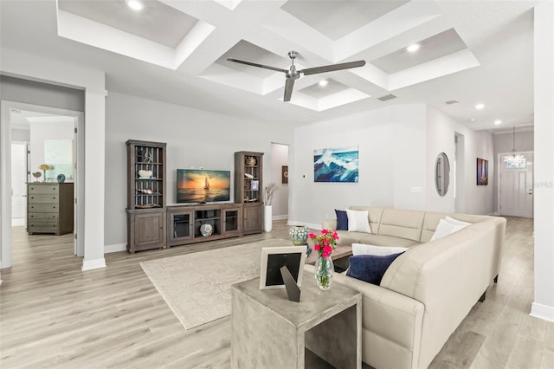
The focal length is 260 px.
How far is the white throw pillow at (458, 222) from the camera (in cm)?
327.1
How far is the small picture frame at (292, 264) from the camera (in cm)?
157.0
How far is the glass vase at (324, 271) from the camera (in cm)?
158.1
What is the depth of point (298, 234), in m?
3.248
